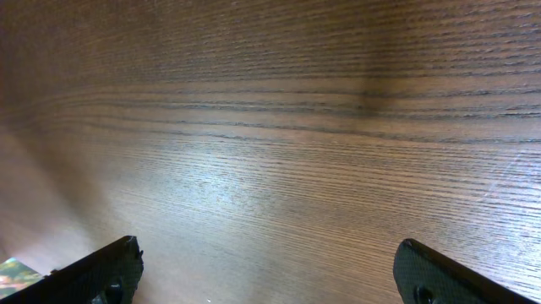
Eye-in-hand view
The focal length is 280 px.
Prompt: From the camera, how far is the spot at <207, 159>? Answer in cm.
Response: 19.9 cm

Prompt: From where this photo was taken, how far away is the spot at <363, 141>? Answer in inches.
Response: 5.5 in

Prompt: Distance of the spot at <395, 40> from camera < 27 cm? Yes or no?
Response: yes

